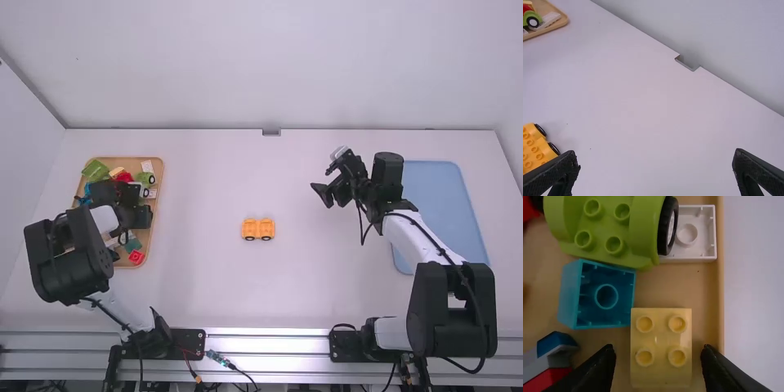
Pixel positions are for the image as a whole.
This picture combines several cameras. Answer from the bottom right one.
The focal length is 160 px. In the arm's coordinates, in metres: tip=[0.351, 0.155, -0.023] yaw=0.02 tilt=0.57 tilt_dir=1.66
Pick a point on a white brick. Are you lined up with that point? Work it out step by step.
White brick: at (702, 233)
Where the gripper would land: (657, 353)
Offset right in the image ≈ 0.028 m
Offset up in the image ≈ 0.070 m
Image right, in the arm's axes = (cos(yaw), sin(yaw)) = (cos(0.02), sin(0.02)) = (1.000, 0.020)
Image up, in the arm's axes = (-sin(yaw), cos(yaw)) = (-0.020, 1.000)
Move = offset right × image right + offset up × image up = 0.028 × (1.000, 0.020) + 0.070 × (-0.020, 1.000) = (0.027, 0.071) m
New position = tip + move = (0.351, 0.155) + (0.027, 0.071) = (0.378, 0.226) m
Length of the move = √(0.027² + 0.071²) = 0.076 m
Lined up (within 0.02 m)? 0.076 ≥ 0.02, so no
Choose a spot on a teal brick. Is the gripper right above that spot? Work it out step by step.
Teal brick: at (606, 296)
Where the gripper would land: (657, 353)
Offset right in the image ≈ -0.027 m
Offset up in the image ≈ 0.033 m
Image right, in the arm's axes = (cos(yaw), sin(yaw)) = (cos(0.02), sin(0.02)) = (1.000, 0.020)
Image up, in the arm's axes = (-sin(yaw), cos(yaw)) = (-0.020, 1.000)
Move = offset right × image right + offset up × image up = -0.027 × (1.000, 0.020) + 0.033 × (-0.020, 1.000) = (-0.028, 0.032) m
New position = tip + move = (0.351, 0.155) + (-0.028, 0.032) = (0.323, 0.187) m
Length of the move = √((-0.028)² + 0.032²) = 0.043 m
Lined up (within 0.02 m)? 0.043 ≥ 0.02, so no
